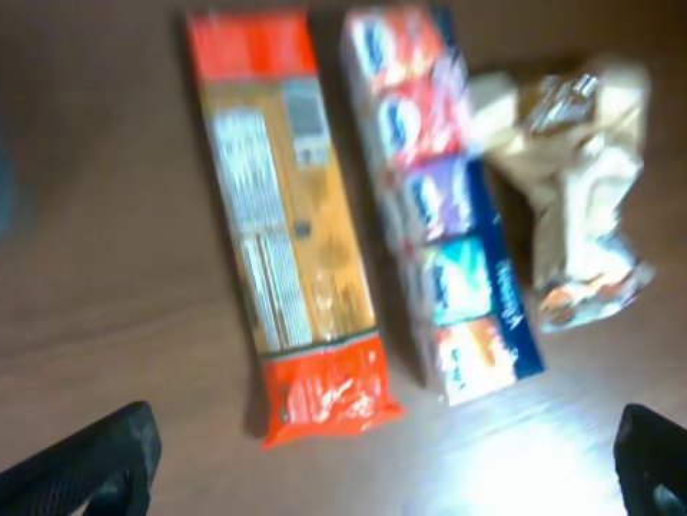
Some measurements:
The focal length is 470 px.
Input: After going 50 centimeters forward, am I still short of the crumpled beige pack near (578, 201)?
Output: Nope
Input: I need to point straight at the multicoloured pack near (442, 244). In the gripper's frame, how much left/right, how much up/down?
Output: The in-plane displacement from the gripper axis to the multicoloured pack near (442, 244) amounts to 3.4 centimeters right and 4.5 centimeters down.
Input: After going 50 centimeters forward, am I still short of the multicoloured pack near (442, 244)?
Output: Nope
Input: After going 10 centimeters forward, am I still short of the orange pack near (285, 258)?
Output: Yep
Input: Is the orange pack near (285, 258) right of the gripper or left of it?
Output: It's left for the orange pack near (285, 258).
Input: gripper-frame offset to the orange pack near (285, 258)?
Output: Measured from the fingertips in the end effector's frame, the orange pack near (285, 258) lies 6.8 centimeters left, 5.5 centimeters down and 20.1 centimeters forward.
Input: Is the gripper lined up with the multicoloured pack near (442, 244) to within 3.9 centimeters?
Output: Nope
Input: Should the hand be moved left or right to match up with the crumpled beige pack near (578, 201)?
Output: Right for the crumpled beige pack near (578, 201).
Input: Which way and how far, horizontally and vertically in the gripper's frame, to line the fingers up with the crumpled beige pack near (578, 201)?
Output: It's 13.9 centimeters right and 3.3 centimeters down in the gripper's frame.
